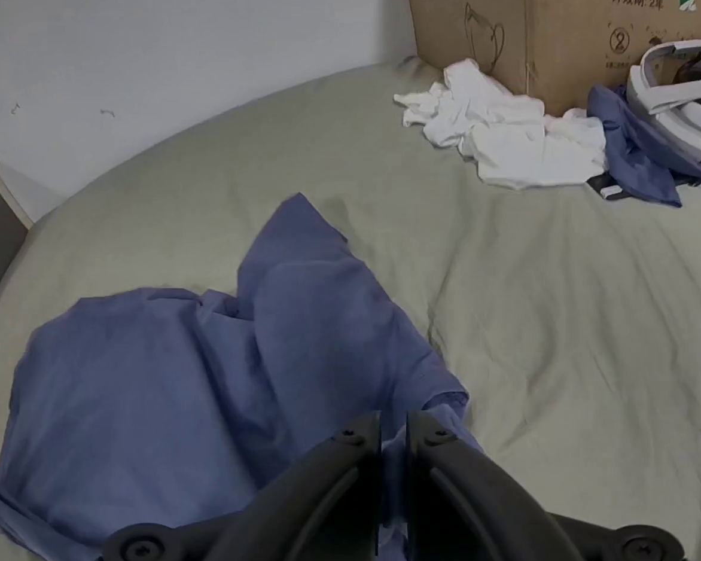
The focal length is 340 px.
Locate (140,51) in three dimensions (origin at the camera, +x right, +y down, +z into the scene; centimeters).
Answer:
(-60.8, -62.3, 69.6)

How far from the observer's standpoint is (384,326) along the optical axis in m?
0.230

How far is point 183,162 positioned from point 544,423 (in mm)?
754

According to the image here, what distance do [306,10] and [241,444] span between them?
0.956m

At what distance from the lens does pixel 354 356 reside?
0.219 m

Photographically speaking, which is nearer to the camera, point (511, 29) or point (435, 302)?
point (435, 302)

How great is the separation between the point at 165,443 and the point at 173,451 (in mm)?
12

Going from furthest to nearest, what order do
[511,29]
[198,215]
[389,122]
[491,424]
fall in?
[389,122] → [198,215] → [511,29] → [491,424]

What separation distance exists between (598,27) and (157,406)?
646mm

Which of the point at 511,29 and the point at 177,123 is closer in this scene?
the point at 511,29

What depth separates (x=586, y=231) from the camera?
26.5 cm

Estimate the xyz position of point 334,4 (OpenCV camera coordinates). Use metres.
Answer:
(-0.065, -0.721, 0.704)

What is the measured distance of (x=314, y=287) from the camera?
0.801 ft

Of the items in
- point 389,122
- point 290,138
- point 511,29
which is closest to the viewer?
point 511,29

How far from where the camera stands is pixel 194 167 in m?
0.609

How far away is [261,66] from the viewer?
31.65 inches

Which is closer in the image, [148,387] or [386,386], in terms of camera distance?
[386,386]

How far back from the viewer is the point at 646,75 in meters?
0.264

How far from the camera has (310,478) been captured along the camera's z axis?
0.073 m

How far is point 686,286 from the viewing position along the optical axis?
196mm

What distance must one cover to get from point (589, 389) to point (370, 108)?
22.23 inches

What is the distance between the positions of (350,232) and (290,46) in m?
0.746

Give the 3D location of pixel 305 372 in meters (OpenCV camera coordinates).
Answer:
(-0.030, 0.059, 0.216)
